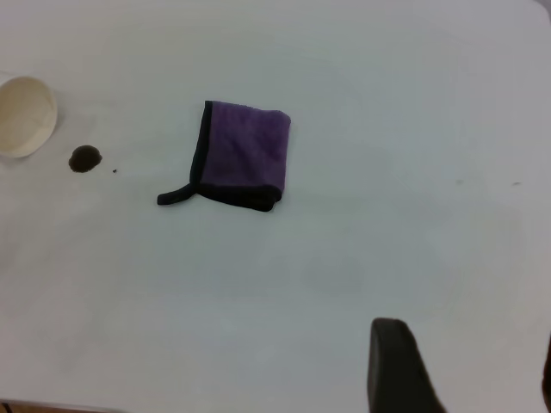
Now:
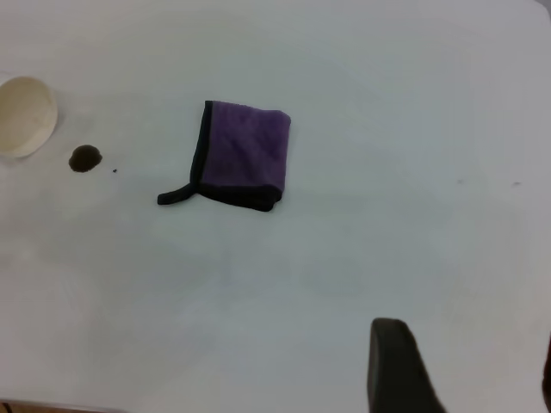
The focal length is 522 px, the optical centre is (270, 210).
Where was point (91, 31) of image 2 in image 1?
[91, 32]
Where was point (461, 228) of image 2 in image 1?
[461, 228]
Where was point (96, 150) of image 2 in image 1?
[96, 150]
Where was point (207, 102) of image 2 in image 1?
[207, 102]
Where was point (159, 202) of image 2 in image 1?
[159, 202]
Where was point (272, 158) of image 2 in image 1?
[272, 159]
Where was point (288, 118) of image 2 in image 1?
[288, 118]
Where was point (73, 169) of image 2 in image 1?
[73, 170]
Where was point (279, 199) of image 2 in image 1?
[279, 199]
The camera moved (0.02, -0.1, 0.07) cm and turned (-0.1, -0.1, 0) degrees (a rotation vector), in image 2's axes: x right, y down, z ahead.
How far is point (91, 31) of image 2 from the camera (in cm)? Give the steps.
Same point in image 1: (91, 32)
Lens distortion: small
Without the rotation = (91, 32) rotated by (0.1, 0.1, 0) degrees = (92, 31)
Shift in x = 92 − 91 = 1 px, too small to triangulate
Depth by eye ≈ 68.1 cm
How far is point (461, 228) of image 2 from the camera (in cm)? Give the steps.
Same point in image 1: (461, 228)
Lens distortion: small
Without the rotation = (461, 228) rotated by (0.1, 0.1, 0) degrees = (462, 227)
Shift in x = 462 − 461 = 1 px, too small to triangulate
Depth by eye ≈ 53.1 cm
